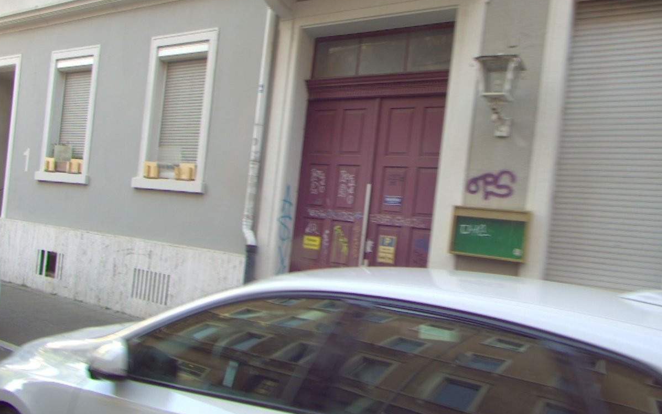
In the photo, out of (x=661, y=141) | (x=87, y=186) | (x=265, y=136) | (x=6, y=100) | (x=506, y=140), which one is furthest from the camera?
(x=6, y=100)

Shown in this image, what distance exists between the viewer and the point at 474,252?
16.9 ft

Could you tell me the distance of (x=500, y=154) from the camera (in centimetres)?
514

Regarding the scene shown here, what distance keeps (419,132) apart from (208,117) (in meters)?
3.02

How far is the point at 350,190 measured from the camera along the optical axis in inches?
256

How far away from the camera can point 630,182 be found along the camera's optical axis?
463 cm

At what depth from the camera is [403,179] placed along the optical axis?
608cm

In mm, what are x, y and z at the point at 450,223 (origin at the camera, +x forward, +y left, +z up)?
(5374, -1195, -157)

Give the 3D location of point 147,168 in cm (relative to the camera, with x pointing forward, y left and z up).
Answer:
(807, 261, 51)

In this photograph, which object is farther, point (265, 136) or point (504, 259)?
point (265, 136)

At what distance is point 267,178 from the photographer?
6766 mm

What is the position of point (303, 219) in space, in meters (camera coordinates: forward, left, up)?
(6.83, 0.33, -0.16)

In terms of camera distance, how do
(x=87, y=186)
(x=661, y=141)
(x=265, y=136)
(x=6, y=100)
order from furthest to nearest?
(x=6, y=100), (x=87, y=186), (x=265, y=136), (x=661, y=141)

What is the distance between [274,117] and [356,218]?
5.15 feet

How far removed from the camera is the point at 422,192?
5.95 m

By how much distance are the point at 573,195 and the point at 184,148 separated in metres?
5.29

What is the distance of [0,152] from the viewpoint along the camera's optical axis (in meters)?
11.8

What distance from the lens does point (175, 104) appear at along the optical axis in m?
8.16

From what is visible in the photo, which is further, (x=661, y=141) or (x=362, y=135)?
(x=362, y=135)

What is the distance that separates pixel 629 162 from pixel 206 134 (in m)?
5.14

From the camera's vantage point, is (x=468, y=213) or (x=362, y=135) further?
(x=362, y=135)

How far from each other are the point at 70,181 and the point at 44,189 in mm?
853

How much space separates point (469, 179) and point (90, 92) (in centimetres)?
655
